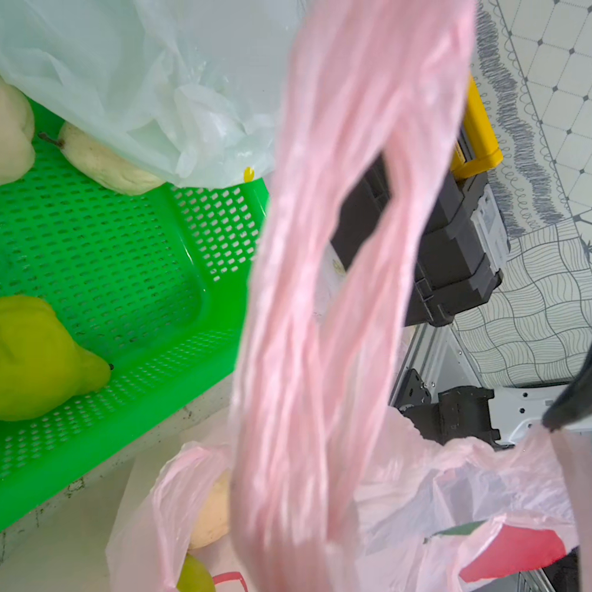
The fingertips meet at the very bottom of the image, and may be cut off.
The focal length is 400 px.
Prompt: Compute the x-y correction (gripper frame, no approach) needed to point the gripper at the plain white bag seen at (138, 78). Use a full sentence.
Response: In the tool frame, pointing the fingers straight at the plain white bag seen at (138, 78) calls for a shift of 115 millimeters to the left and 115 millimeters up.

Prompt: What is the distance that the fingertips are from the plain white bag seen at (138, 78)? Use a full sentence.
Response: From the end effector fingertips to the plain white bag seen at (138, 78) it is 289 millimeters.

